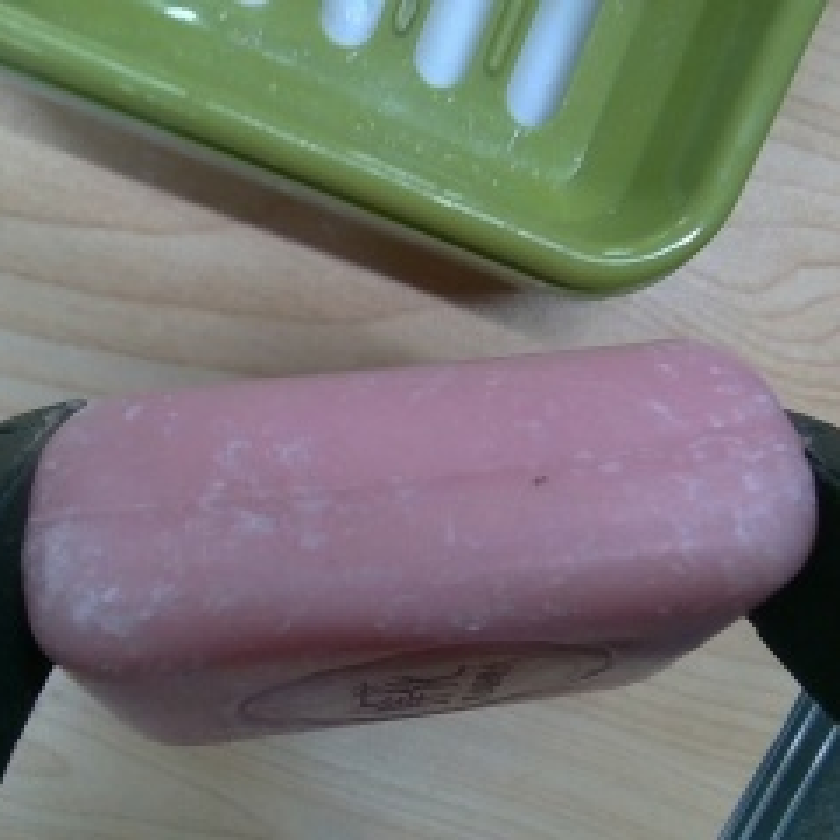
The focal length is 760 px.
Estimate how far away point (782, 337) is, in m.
0.156
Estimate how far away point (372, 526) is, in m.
0.065
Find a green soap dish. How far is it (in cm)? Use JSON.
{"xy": [533, 127], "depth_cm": 13.4}
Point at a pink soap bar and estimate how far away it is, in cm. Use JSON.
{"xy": [414, 540], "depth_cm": 6.5}
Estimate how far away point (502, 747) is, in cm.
16.9
